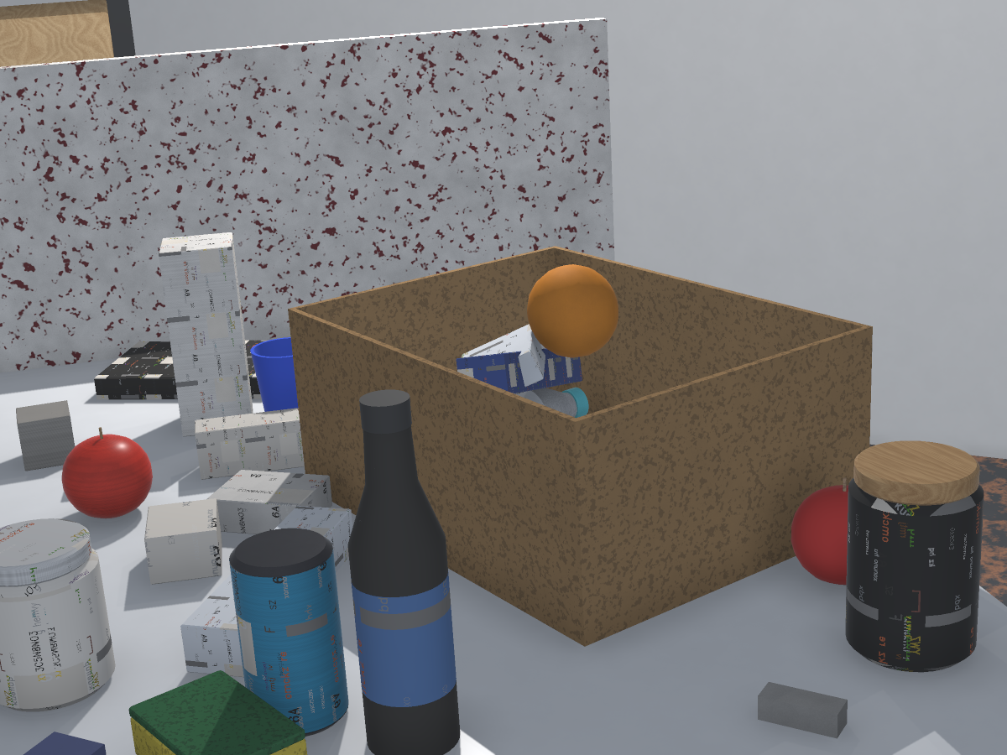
the bottle at x=401, y=593 depth - 0.89 m
depth of the block at x=44, y=434 - 1.44 m
extra camera distance the box at x=267, y=498 compared to the jar at x=914, y=555 - 0.30 m
est. distance the block at x=44, y=434 to the bottle at x=401, y=593 - 0.67 m
closest to lens, the spot at pixel x=533, y=505 or the spot at pixel x=373, y=310 - the spot at pixel x=533, y=505
